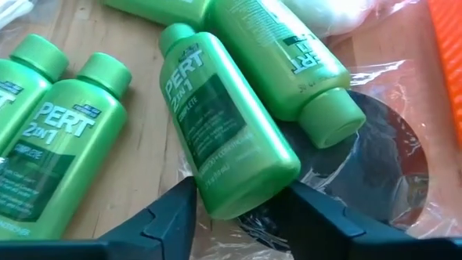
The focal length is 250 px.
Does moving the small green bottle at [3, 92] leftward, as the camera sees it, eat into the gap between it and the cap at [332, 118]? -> no
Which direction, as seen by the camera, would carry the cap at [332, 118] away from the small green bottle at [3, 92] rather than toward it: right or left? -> right
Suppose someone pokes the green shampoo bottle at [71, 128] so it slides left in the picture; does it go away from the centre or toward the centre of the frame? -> away from the centre
